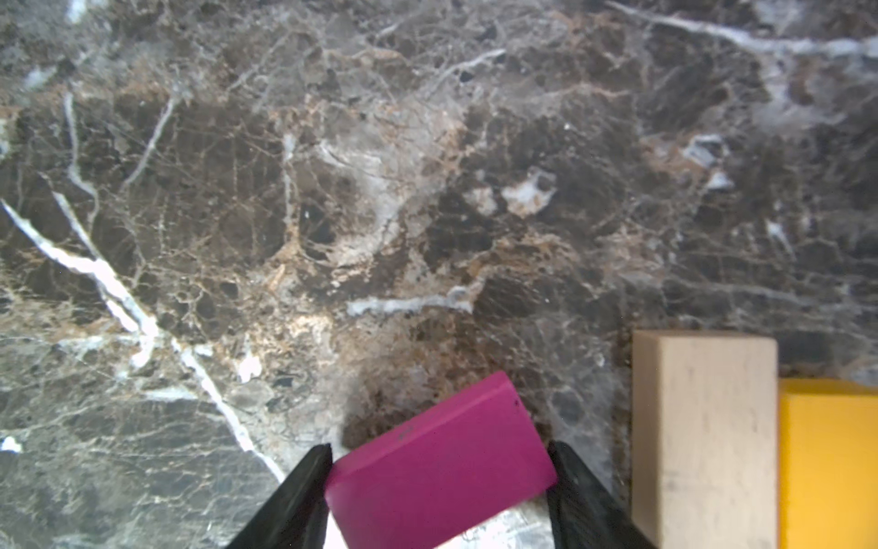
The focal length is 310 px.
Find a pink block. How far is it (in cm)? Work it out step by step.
Pixel: (461, 462)
Edges: (338, 524), (533, 425)
Span in pixels = √((533 − 338)² + (524 − 425)²) = 219 px
Physical span ≈ 5.8 cm
Depth = focal length × physical span ÷ span in pixels = 310 × 5.8 ÷ 219 = 8.2 cm
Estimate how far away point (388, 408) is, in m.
0.104
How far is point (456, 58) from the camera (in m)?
0.103
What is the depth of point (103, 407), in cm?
11.4
